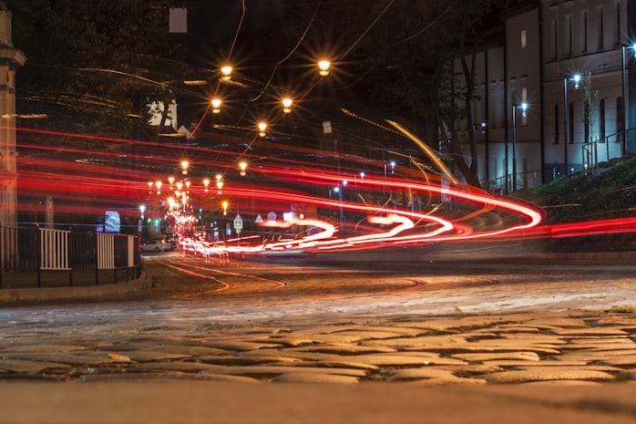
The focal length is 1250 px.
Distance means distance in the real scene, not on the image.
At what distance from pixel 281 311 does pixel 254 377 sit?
29.7 ft

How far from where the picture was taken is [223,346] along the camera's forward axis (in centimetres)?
1112

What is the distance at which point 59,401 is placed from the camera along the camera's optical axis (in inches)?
209

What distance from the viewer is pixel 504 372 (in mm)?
8789

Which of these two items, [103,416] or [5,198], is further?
[5,198]

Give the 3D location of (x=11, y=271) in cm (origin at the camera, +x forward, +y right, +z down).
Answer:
(2575, -638, 123)

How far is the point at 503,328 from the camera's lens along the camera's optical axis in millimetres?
13093

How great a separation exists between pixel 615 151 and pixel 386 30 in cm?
1521

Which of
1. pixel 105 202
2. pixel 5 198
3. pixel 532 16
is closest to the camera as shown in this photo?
pixel 5 198

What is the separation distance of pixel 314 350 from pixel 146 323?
5035 millimetres

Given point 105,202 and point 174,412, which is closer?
point 174,412

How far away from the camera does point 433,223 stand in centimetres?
6896

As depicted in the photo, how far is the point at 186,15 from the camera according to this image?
5162 centimetres

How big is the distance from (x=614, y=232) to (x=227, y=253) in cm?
3952

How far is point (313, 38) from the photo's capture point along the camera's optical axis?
76.2 metres

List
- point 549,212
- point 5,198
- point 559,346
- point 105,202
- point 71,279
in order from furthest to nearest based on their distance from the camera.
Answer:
point 105,202 > point 549,212 > point 5,198 > point 71,279 > point 559,346

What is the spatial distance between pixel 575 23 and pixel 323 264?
32.8 meters

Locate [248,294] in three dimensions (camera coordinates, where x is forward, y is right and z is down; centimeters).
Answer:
(2501, -140, 164)

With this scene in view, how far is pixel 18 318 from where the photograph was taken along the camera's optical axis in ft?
55.8

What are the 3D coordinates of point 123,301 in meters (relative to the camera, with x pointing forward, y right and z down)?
(23.25, -3.64, 1.67)

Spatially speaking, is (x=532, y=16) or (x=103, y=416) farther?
(x=532, y=16)

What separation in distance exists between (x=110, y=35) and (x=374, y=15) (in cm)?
2057

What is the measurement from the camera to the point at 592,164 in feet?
225
